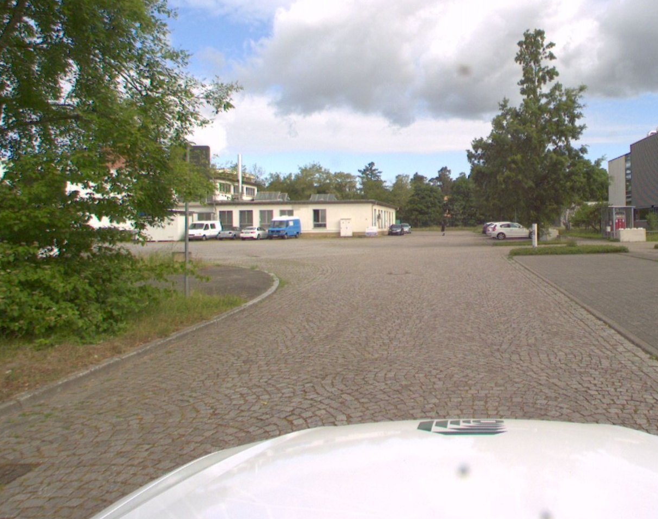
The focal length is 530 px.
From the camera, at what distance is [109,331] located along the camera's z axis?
783cm

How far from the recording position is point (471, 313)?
8634 mm

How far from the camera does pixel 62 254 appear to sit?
8202 mm

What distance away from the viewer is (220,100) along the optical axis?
6.75 meters

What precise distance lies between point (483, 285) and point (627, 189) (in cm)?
4473

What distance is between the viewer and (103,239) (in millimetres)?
9405

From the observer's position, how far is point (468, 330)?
740 cm

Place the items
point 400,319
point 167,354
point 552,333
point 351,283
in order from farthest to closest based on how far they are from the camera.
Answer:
point 351,283, point 400,319, point 167,354, point 552,333

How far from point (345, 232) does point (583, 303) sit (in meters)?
54.0

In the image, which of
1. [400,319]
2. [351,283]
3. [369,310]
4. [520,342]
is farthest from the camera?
[351,283]

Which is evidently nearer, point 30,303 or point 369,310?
point 30,303

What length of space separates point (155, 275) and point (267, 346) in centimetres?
350

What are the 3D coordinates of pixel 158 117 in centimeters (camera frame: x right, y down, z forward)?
(-193, -171, 695)

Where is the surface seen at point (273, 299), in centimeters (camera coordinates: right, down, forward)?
(-101, 83, 1193)

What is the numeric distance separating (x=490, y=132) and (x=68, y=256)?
2690cm

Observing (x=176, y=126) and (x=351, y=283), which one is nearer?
(x=176, y=126)

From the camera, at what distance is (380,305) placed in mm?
10016

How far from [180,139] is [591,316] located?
6402 mm

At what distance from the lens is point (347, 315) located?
922 centimetres

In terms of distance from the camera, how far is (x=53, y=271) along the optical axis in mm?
7426

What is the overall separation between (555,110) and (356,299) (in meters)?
24.4

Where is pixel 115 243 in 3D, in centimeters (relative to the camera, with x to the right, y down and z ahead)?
(-325, -30, 963)

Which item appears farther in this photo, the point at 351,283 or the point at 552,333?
the point at 351,283
